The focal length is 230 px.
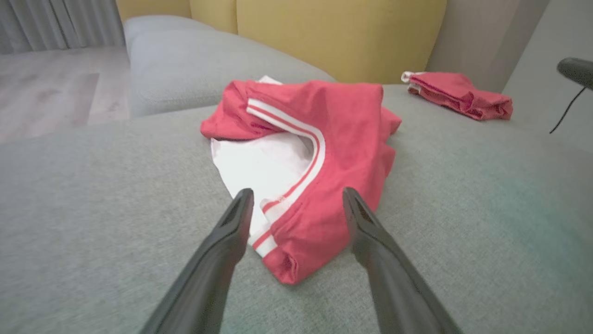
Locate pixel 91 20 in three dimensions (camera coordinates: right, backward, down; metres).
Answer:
(-2.272, -2.357, -1.736)

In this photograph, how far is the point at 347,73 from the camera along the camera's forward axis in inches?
29.14

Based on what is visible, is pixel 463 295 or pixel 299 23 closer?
pixel 463 295

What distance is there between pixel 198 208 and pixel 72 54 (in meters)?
3.173

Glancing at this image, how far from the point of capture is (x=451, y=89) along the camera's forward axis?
1.295 feet

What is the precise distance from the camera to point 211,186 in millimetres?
183

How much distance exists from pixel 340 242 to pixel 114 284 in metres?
0.129

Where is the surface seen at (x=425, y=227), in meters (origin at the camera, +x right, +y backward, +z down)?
(0.101, -0.176, 0.039)

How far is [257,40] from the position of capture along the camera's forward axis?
118.1 centimetres

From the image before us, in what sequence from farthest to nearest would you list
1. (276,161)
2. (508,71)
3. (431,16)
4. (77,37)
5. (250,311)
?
(77,37), (508,71), (431,16), (276,161), (250,311)

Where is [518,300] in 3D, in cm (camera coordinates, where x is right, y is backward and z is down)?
(15.2, -14.6, 8.4)

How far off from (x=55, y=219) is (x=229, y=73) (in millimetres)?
509

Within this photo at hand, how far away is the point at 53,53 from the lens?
2.144 m

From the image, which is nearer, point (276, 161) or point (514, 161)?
point (276, 161)

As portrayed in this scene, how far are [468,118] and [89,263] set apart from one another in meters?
0.501

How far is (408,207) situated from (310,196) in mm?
97

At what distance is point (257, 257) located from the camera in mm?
140

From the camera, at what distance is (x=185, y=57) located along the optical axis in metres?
0.646

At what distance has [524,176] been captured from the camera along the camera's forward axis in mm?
253

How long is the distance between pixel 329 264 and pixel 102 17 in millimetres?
3651

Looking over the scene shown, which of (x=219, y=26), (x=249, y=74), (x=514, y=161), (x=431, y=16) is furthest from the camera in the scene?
(x=219, y=26)

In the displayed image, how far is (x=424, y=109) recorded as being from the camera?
38.9 centimetres

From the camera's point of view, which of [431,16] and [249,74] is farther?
[431,16]
